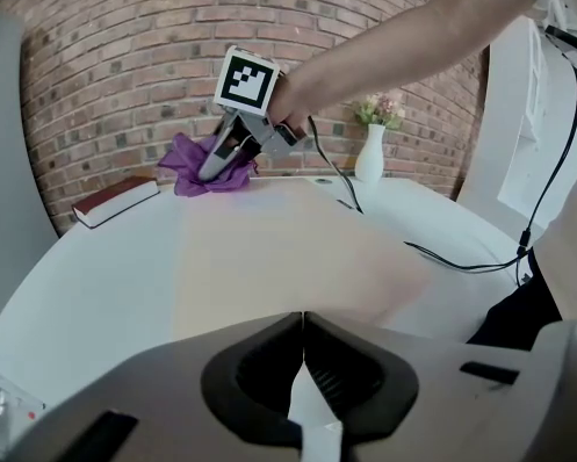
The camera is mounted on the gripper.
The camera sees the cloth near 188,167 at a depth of 9.9 in.
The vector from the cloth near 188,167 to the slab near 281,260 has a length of 8.4 in.
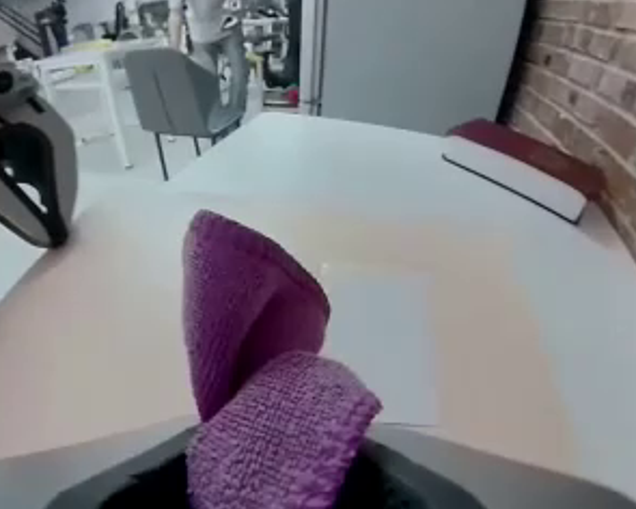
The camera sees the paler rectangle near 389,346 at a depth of 9.2 in.
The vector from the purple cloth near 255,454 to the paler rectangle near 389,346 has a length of 7.1 in.
